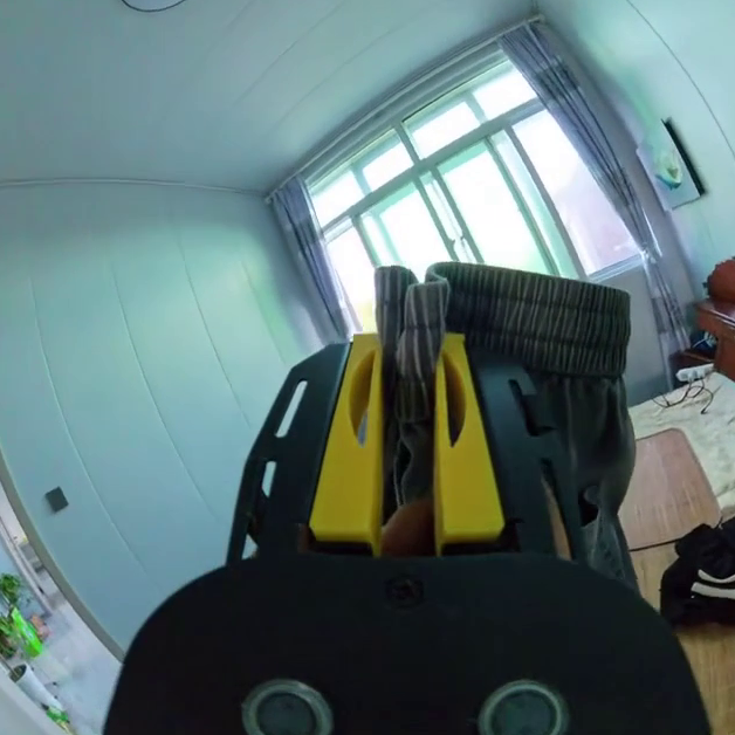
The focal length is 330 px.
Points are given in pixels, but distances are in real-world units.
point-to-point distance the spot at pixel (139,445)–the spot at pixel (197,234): 1.78 m
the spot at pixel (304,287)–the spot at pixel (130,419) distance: 2.10 m
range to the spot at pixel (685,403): 1.22 m
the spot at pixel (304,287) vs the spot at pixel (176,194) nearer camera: the spot at pixel (176,194)
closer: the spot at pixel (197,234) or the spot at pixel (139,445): the spot at pixel (139,445)
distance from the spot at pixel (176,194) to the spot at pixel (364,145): 1.80 m
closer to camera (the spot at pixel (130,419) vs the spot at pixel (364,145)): the spot at pixel (130,419)
